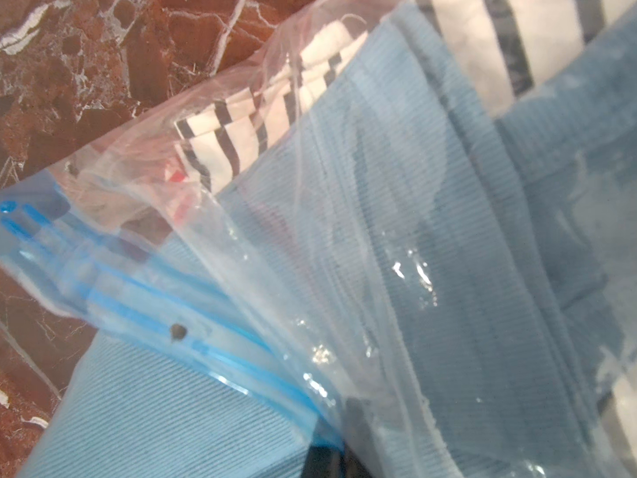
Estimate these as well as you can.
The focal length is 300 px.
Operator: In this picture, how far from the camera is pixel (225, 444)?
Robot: 10.3cm
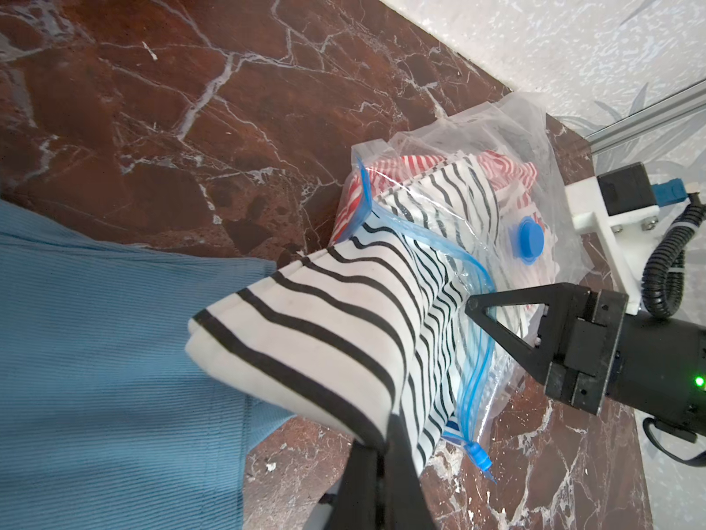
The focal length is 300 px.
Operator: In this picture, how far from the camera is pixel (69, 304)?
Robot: 15.8cm
